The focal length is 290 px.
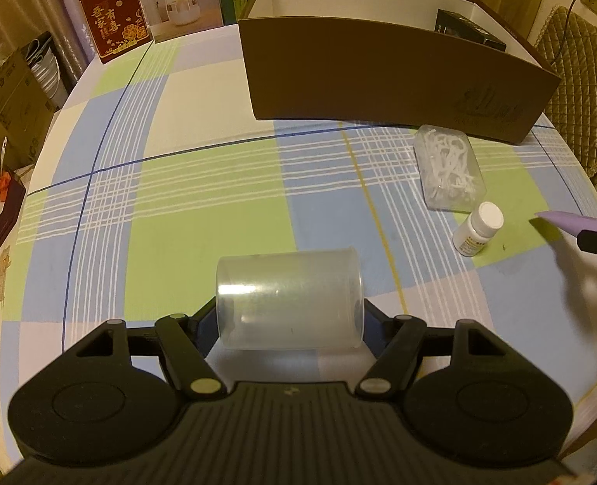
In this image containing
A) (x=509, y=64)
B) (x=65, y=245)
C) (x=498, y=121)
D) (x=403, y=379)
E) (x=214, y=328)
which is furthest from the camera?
(x=498, y=121)

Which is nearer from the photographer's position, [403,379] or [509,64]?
[403,379]

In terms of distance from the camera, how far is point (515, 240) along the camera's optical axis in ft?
0.728

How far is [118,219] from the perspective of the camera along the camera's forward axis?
0.781ft

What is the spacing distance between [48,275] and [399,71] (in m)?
0.393

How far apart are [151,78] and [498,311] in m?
0.504

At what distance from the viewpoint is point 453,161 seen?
0.751 feet

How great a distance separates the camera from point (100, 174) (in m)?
0.263

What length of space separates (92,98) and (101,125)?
97 mm

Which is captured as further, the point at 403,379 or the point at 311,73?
the point at 311,73

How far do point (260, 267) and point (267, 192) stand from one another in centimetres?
12.7

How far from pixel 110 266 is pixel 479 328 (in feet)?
0.868

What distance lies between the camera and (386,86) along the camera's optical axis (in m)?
0.236

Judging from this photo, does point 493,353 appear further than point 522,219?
No

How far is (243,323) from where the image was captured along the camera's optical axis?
0.416 ft

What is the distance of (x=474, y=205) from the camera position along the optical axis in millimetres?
225

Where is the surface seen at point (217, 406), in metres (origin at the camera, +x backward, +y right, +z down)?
(-0.054, -0.017, 0.036)

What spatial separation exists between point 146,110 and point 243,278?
30.2cm

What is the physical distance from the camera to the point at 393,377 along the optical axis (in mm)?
66

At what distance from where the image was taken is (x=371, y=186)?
24.9 centimetres

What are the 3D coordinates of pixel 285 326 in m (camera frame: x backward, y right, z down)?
(-0.127, -0.006, 0.038)

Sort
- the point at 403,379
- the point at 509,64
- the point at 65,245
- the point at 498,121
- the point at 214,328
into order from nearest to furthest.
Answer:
the point at 403,379 < the point at 214,328 < the point at 509,64 < the point at 65,245 < the point at 498,121

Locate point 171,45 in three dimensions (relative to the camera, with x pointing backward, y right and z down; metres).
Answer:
(-0.381, -0.219, -0.342)
